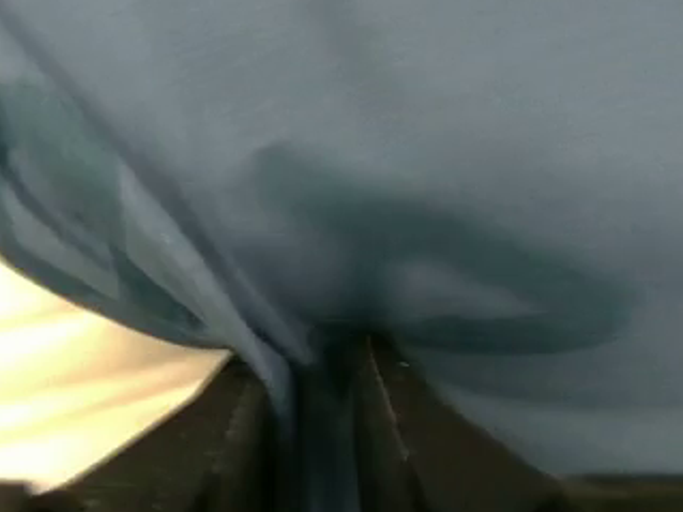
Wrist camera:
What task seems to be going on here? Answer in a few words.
Handling a piece of cloth
How far from the camera would you say the spot at (65,247) is in centimeters?
13.3
How far from the camera would you say the spot at (247,144) is in centimeters?
12.5
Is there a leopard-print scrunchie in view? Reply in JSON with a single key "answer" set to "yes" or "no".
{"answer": "no"}
Camera-to-spot at (538,41) range in centimeters?
12.4
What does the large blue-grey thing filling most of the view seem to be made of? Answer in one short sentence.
It seems to be made of soft fabric.
From this vantage point, how far off is the spot at (317,73) in centimeters?
12.3
